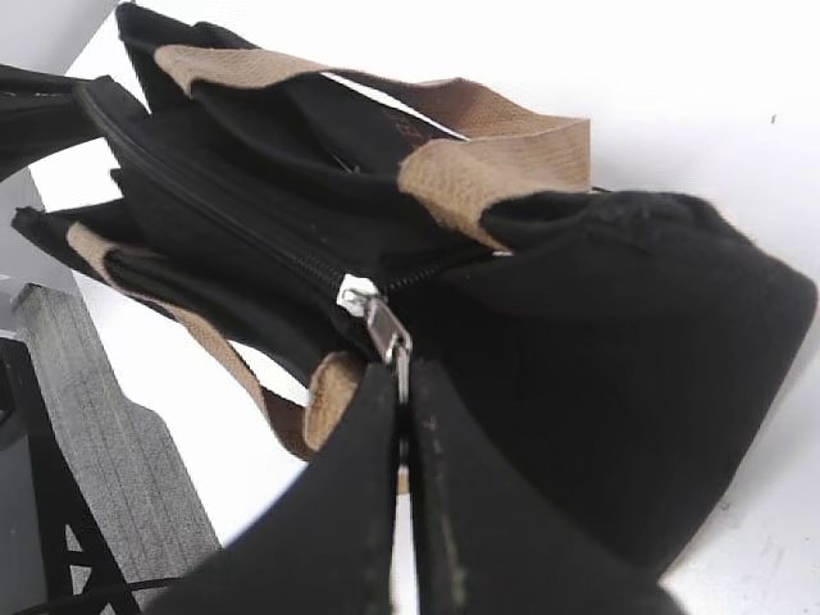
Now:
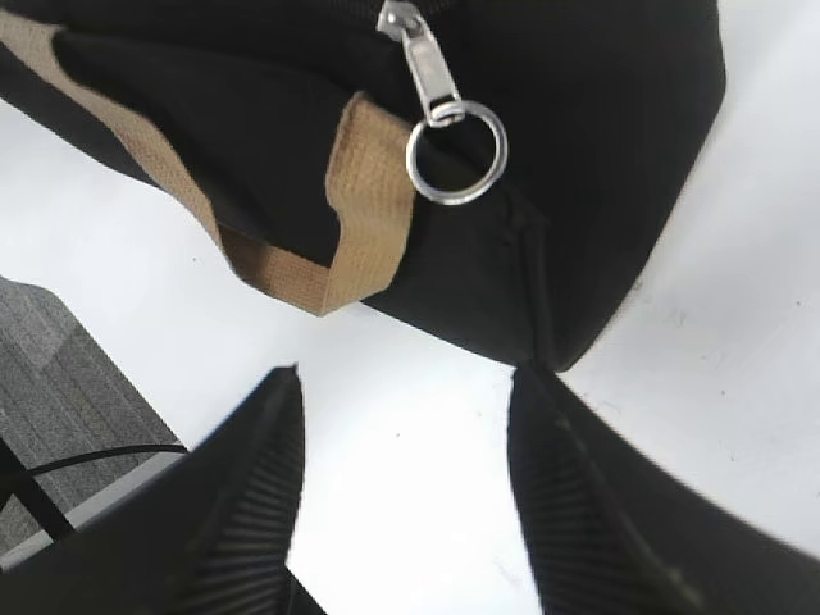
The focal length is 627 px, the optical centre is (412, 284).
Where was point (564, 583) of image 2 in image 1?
on the gripper
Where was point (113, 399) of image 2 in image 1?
hidden
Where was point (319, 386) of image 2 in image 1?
hidden
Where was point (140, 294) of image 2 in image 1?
[212, 451]
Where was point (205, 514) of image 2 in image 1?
on the gripper
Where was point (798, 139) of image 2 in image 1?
out of view
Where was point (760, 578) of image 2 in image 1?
on the gripper
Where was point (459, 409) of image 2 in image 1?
out of view
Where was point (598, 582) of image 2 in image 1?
on the gripper
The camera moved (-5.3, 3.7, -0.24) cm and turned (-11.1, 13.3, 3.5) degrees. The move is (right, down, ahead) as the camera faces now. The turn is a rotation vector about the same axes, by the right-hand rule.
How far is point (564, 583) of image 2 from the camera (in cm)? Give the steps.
Match in image 1: it moves with the camera, so can't triangulate
Depth ≈ 8.9 cm
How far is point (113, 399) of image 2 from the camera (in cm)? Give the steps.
Match in image 1: hidden, so can't triangulate
Depth ≈ 118.6 cm
